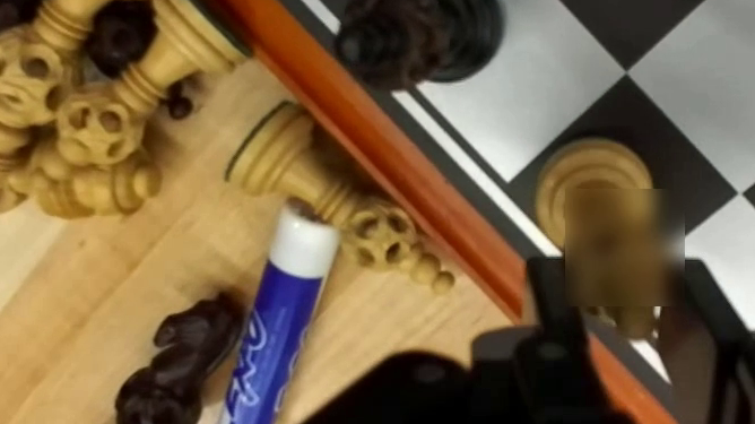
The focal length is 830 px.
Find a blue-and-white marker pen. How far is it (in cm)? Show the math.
Pixel: (275, 332)
Opposite edges: (239, 352), (294, 369)
Size in the image = sqrt((294 - 239)**2 + (369 - 352)**2) = 58 px
True size ~ 1.7 cm
Depth = focal length * true size / size in the image = 830 * 1.7 / 58 = 24.3 cm
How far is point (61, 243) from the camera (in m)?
0.270
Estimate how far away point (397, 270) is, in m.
0.230
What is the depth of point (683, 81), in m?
0.193
